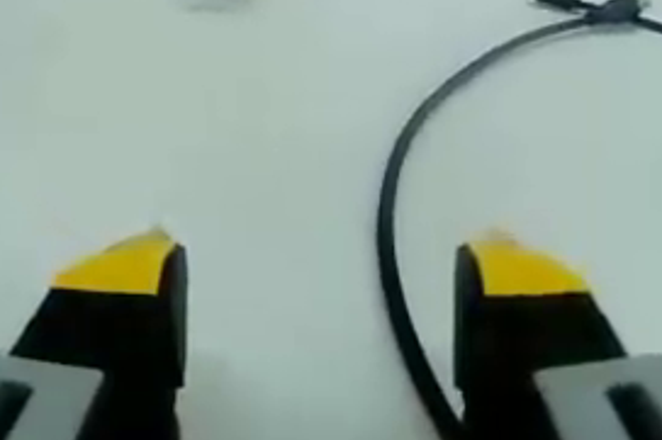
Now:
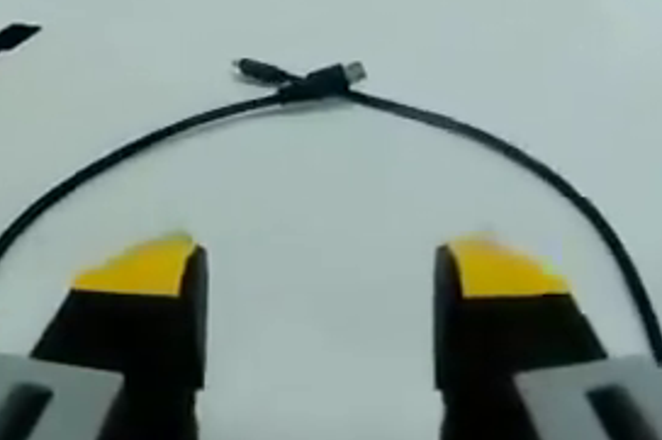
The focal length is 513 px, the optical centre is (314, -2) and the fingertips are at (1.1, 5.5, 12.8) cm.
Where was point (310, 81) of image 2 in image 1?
[609, 7]
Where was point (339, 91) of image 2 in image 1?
[631, 17]
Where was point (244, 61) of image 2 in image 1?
out of view
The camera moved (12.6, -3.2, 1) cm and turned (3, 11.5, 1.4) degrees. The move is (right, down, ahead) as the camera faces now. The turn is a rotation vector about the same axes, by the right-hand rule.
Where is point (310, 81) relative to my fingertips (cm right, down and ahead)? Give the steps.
In image 1: (609, 7)
Lens distortion: too large to triangulate
Depth by eye ≈ 29.7 cm
Right of the camera = (x - centre x) * depth / focal length = (310 - 314) * 29.7 / 513 = -0.2 cm
Down from the camera = (y - centre y) * depth / focal length = (81 - (-2)) * 29.7 / 513 = 4.8 cm
Offset = (right, down, depth) - fingertips = (-0.2, 4.8, 29.7) - (1.1, 5.5, 12.8) = (-1.3, -0.7, 16.9) cm
If I closed now, would that point be between the fingertips? no
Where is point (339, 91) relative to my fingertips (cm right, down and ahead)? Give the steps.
In image 1: (631, 17)
Lens distortion: too large to triangulate
Depth by eye ≈ 30.1 cm
Right of the camera = (x - centre x) * depth / focal length = (339 - 314) * 30.1 / 513 = 1.5 cm
Down from the camera = (y - centre y) * depth / focal length = (91 - (-2)) * 30.1 / 513 = 5.5 cm
Offset = (right, down, depth) - fingertips = (1.5, 5.5, 30.1) - (1.1, 5.5, 12.8) = (0.4, 0.0, 17.3) cm
If I closed now, would that point be between the fingertips? no
